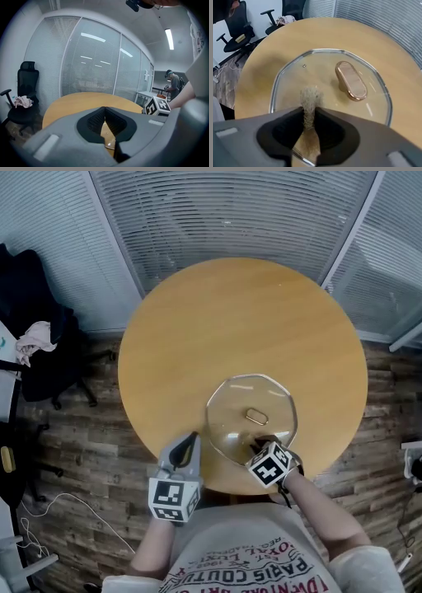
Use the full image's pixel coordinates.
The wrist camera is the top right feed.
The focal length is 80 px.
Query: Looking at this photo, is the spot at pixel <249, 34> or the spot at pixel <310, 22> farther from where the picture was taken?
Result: spot at pixel <249, 34>
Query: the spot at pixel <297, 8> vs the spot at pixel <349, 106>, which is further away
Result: spot at pixel <297, 8>
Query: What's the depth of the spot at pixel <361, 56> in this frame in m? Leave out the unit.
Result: 0.256
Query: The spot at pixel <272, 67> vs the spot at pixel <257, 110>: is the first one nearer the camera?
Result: No
